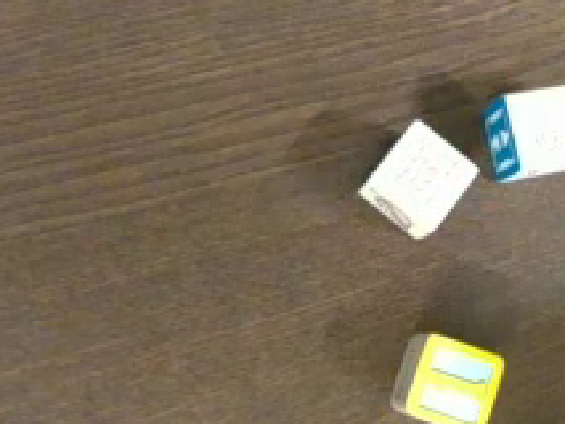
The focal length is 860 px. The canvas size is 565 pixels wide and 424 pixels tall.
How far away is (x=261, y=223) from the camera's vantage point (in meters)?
0.337

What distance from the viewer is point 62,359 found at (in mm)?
325

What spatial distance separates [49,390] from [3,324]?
0.094 feet

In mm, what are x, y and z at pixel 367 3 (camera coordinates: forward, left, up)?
(354, -36, 86)

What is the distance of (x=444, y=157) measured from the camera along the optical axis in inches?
12.35

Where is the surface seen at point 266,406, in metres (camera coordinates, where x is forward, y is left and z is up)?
(0.326, 0.005, -0.072)

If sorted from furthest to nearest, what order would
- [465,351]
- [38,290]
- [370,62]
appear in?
1. [370,62]
2. [38,290]
3. [465,351]

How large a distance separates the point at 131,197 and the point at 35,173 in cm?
3.5

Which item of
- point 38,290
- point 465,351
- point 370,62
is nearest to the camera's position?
point 465,351

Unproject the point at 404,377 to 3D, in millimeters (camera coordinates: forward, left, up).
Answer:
(315, -45, -61)

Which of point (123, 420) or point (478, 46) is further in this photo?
point (478, 46)

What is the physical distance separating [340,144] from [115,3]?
10.2 cm

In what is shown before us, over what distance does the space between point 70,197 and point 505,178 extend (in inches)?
6.50

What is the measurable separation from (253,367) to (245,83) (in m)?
0.110

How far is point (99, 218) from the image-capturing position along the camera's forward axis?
33.4cm

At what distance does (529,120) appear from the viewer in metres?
0.318

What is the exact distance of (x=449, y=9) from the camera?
0.356m

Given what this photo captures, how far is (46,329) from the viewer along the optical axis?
326 mm

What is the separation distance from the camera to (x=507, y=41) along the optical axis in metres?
0.355

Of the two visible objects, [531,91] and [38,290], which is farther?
[531,91]

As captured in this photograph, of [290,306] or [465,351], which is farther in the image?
[290,306]

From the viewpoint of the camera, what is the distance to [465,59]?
0.353 metres

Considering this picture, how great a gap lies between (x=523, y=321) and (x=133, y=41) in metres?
0.189
